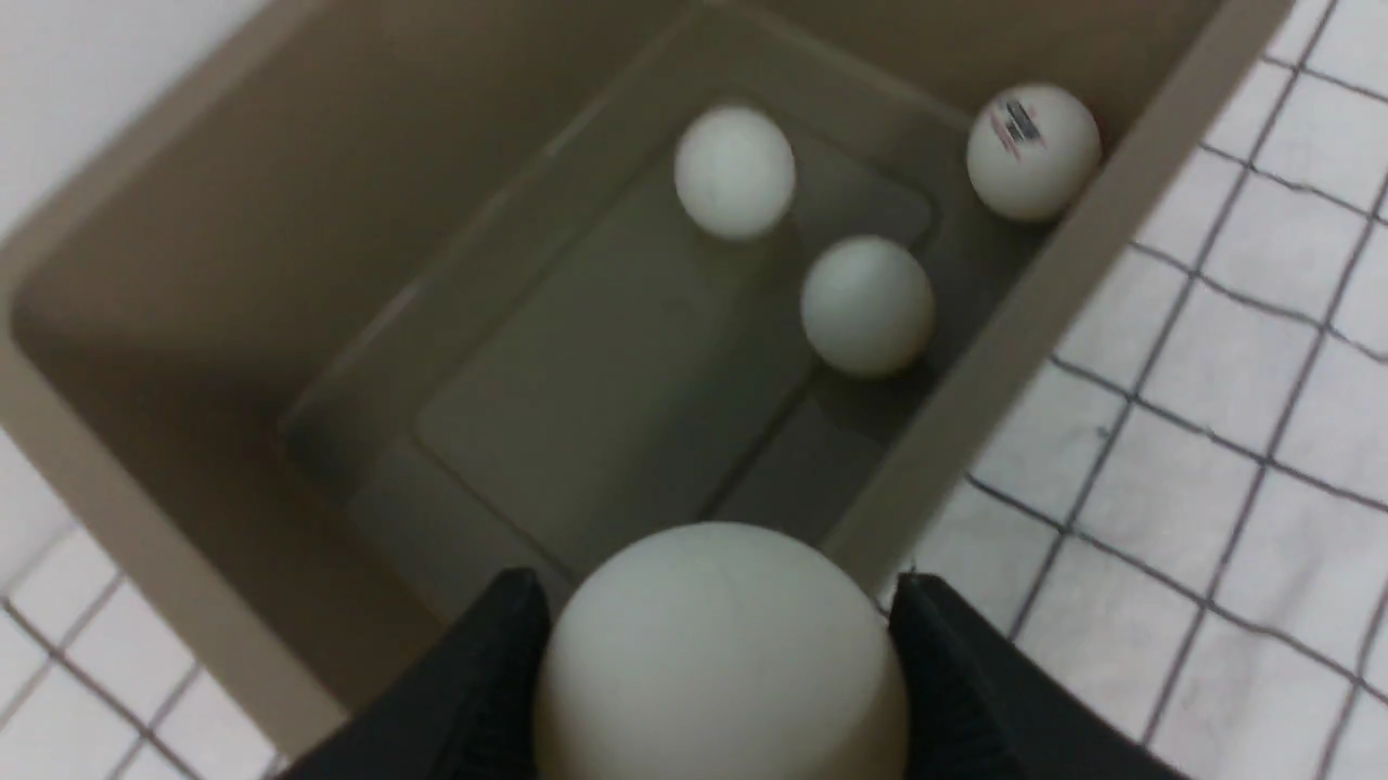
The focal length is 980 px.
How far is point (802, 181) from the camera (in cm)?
35.2
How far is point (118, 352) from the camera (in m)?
0.275
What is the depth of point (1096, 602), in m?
0.278
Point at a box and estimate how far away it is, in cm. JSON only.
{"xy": [397, 364], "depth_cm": 33.8}
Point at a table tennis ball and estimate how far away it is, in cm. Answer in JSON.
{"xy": [720, 670], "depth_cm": 9.2}
